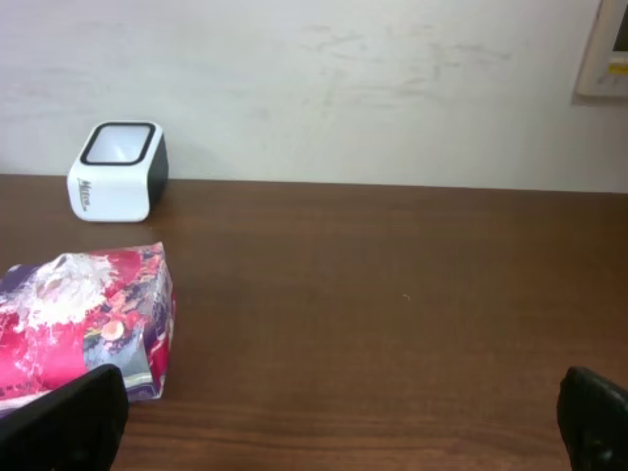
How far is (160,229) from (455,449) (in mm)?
387

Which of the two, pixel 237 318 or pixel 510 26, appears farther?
pixel 510 26

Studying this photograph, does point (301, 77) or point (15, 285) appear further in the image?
point (301, 77)

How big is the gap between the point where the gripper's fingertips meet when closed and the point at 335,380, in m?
0.226

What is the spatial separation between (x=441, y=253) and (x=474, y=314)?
4.19 inches

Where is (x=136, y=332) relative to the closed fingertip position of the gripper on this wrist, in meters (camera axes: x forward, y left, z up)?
(0.176, 0.115, -0.026)

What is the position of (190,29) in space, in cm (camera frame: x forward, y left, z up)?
(54.0, 15.5, 26.0)

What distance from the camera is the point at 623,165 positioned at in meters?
0.608

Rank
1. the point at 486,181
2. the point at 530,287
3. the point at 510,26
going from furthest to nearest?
1. the point at 486,181
2. the point at 510,26
3. the point at 530,287

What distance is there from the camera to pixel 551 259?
0.457 meters

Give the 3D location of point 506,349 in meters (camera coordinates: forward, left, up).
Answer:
(0.336, -0.157, -0.093)

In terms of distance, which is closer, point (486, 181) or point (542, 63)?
point (542, 63)

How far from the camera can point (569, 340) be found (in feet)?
1.135

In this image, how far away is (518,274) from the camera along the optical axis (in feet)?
1.419

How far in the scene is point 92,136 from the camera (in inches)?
21.20

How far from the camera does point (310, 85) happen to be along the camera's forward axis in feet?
1.867

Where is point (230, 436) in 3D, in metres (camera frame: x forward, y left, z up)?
(0.270, 0.052, -0.126)

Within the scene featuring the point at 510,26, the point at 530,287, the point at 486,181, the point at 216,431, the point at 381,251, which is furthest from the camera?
the point at 486,181

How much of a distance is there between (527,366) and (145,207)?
0.431m

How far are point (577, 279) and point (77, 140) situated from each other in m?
0.663

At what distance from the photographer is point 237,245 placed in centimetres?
47.5

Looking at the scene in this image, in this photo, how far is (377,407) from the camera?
0.948 feet

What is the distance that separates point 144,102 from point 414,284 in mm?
437

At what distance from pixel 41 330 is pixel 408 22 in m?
0.507

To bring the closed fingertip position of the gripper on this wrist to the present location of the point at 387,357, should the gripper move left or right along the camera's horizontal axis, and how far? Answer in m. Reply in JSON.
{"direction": "right", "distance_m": 0.053}

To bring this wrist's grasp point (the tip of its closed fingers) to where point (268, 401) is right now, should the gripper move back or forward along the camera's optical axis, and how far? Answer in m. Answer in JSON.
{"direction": "forward", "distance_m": 0.199}

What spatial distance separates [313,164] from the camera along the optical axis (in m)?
0.624
